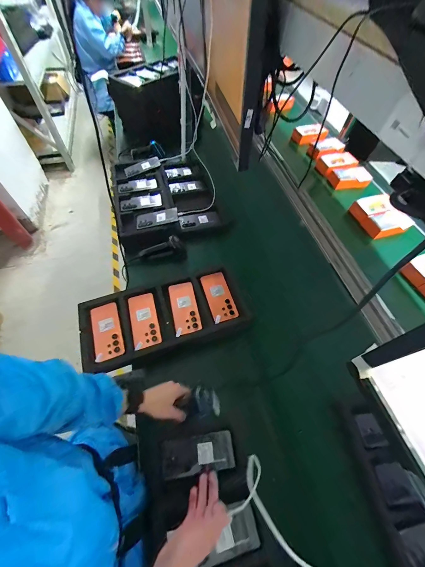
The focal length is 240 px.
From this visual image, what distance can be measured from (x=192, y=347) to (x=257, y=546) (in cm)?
41.9

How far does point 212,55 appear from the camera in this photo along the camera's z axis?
527 mm

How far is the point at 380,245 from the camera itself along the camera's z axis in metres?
1.07

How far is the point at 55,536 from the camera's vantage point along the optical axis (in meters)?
0.24

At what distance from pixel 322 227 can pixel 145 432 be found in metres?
0.95

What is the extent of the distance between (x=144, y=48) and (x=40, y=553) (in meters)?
2.94

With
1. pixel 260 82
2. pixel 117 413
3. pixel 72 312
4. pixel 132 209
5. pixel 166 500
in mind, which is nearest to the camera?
pixel 260 82

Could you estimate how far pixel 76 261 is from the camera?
195.7cm

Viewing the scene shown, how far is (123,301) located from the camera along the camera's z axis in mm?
731

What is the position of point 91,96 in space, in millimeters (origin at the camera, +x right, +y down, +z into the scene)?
(-958, -1472, 1855)

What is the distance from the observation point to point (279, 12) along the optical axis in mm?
332

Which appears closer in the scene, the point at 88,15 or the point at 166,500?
the point at 166,500

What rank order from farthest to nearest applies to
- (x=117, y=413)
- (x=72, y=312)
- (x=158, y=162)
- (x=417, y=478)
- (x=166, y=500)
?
(x=72, y=312), (x=158, y=162), (x=166, y=500), (x=117, y=413), (x=417, y=478)

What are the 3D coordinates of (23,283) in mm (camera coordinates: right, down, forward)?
(-1452, -4, 1808)

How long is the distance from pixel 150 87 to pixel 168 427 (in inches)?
64.92

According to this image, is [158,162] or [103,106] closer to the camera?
[158,162]

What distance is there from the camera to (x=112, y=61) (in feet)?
5.97

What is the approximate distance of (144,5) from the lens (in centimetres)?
163.0

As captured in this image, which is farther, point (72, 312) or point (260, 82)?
point (72, 312)

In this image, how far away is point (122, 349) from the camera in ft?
2.14

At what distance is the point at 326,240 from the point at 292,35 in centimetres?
74.2

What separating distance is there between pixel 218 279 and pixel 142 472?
53.2cm

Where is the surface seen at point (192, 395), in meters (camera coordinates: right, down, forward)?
(-0.047, 0.263, 0.551)
